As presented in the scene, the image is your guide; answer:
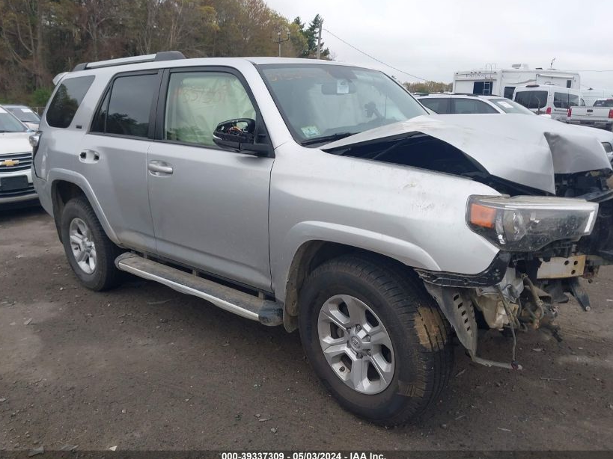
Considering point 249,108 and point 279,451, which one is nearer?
point 279,451

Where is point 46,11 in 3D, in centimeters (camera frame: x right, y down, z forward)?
(-1623, -1363, 3286)

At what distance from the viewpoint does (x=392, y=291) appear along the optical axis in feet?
8.71

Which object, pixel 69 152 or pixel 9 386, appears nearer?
pixel 9 386

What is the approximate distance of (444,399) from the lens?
10.5 ft

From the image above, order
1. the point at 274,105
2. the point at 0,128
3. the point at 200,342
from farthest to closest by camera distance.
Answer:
the point at 0,128 → the point at 200,342 → the point at 274,105

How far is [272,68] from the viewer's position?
3.56 metres

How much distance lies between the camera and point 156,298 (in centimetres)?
487

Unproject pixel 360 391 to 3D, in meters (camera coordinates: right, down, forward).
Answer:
(0.30, 0.90, 2.93)

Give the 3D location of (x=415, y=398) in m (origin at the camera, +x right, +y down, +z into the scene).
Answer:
(0.56, 0.86, 2.68)

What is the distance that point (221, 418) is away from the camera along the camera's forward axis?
9.98 ft

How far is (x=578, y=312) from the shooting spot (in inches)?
173

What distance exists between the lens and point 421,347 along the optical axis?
2596mm

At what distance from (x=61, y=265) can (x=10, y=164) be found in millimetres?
3030

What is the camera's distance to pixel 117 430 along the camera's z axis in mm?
2949

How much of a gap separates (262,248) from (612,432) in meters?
2.20

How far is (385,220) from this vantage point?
259 centimetres

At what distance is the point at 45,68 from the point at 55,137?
33.8 metres

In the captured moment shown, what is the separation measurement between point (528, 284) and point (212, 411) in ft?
6.24

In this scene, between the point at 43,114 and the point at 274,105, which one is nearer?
the point at 274,105

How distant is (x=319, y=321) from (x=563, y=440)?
144cm

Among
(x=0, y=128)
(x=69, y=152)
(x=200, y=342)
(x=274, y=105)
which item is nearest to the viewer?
(x=274, y=105)

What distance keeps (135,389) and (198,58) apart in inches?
94.2
